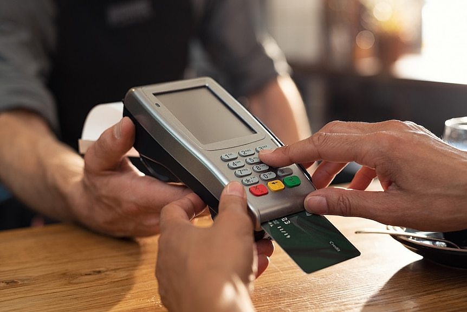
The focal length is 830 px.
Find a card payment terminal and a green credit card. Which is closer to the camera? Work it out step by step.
Card payment terminal: at (213, 146), depth ≈ 62.1 cm
Green credit card: at (310, 241), depth ≈ 56.2 cm
Compare the depths: 56.2 < 62.1
Answer: green credit card
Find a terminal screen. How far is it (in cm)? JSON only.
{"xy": [205, 115], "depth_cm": 66.0}
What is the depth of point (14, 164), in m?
0.870
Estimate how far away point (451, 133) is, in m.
0.691
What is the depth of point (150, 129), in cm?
63.7
